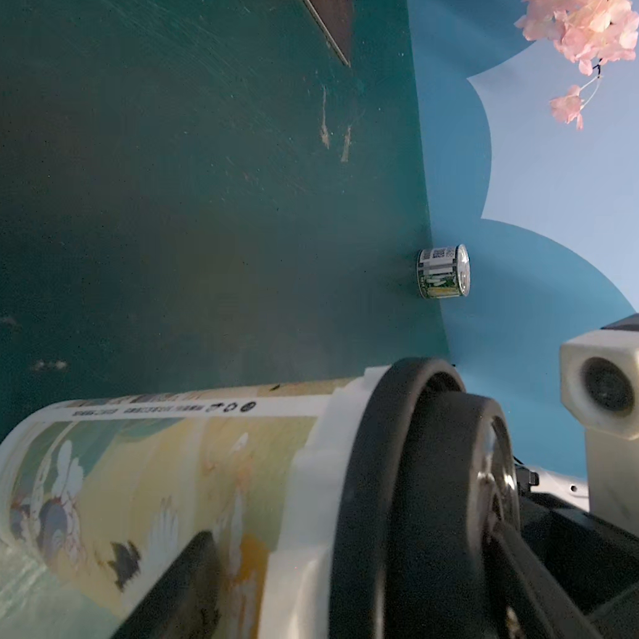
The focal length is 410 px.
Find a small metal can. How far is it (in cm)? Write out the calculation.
Position in the image: (445, 272)
Edges: (441, 248), (445, 297)
Size in pixels = √((445 - 441)² + (297 - 248)²) = 49 px
Actual size ≈ 6.3 cm
Depth = focal length · actual size / size in pixels = 410 · 6.3 / 49 = 52.7 cm
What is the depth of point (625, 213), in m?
0.54
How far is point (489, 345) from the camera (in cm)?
65.3
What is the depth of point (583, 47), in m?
0.47
